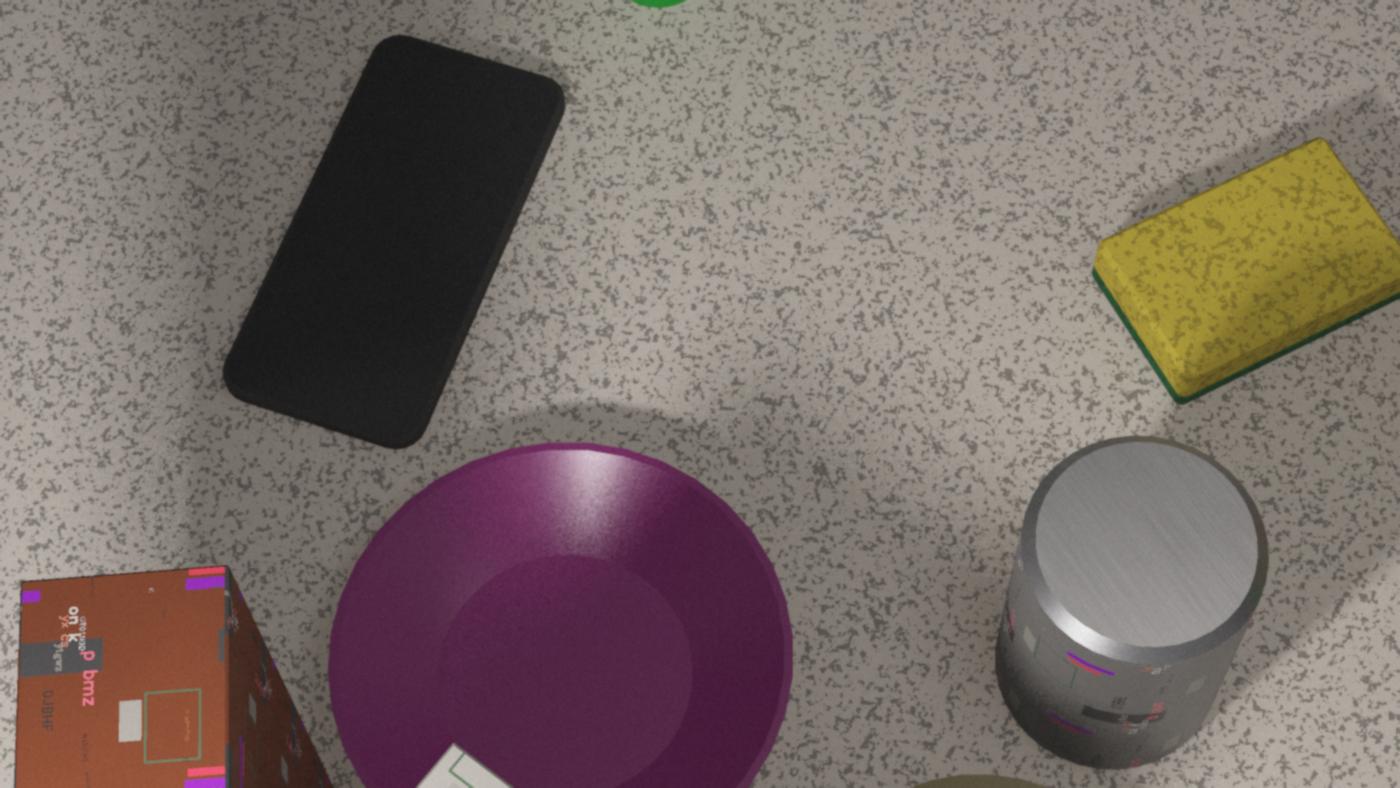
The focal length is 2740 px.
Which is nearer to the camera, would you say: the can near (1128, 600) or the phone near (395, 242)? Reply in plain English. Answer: Pretty sure it's the can.
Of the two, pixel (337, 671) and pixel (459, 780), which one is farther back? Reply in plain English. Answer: Pixel (337, 671) lies farther out.
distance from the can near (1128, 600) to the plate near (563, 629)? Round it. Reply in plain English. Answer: It's about 8 in.
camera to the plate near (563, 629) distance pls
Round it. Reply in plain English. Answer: Approximately 36 in.
